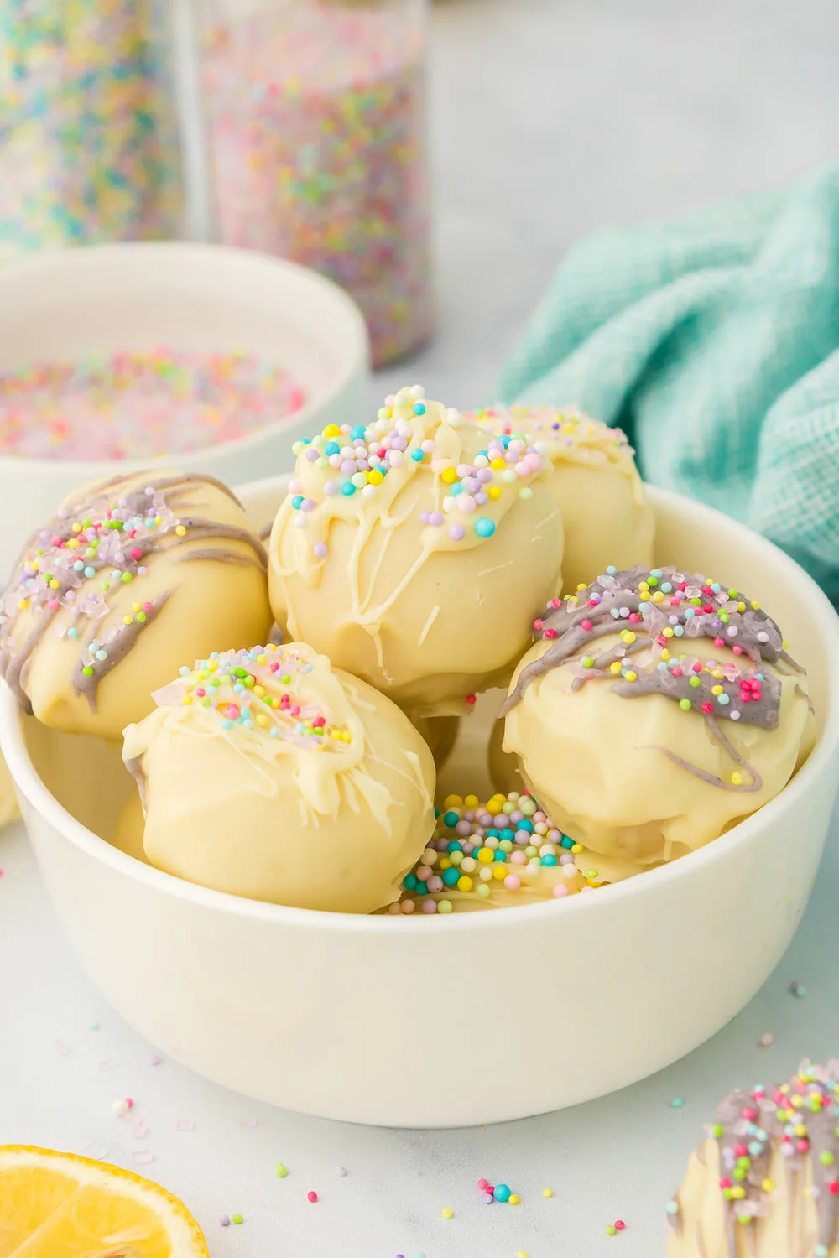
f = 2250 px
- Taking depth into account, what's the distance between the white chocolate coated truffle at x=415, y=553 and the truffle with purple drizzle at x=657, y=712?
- 3.8 centimeters
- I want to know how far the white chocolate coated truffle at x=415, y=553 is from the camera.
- 29.0 centimeters
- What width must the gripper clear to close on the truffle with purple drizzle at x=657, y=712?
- 3.9 centimeters
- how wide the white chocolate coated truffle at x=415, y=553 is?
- 3.8 centimeters
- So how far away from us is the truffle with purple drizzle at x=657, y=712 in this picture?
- 27.6 centimeters
